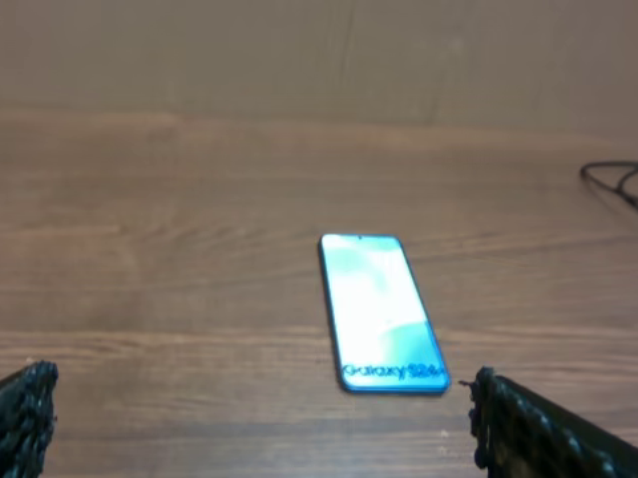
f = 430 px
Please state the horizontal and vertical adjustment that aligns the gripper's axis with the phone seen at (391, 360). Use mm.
84 mm to the right; 137 mm down

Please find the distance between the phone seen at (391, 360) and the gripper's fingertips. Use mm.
approx 229 mm

